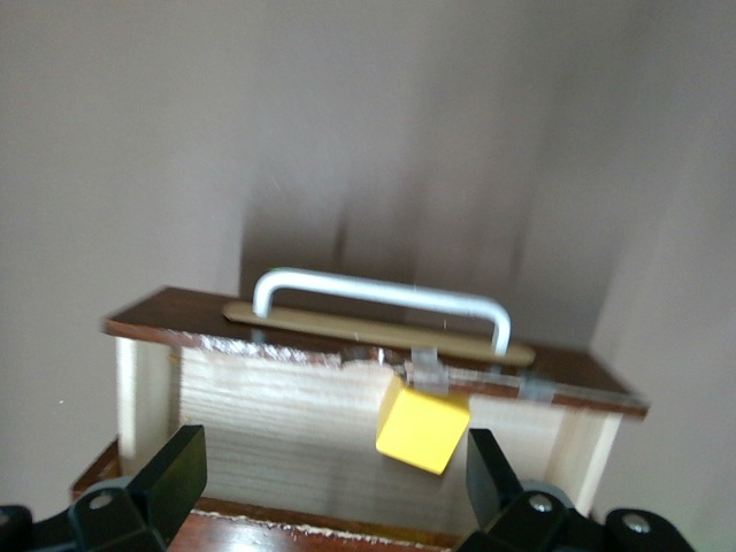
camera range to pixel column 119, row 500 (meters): 0.106
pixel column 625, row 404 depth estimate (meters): 0.251
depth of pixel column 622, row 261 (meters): 0.423
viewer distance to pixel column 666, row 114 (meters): 0.383
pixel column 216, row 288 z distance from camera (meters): 0.454
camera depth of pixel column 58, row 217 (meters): 0.441
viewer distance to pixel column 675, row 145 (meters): 0.390
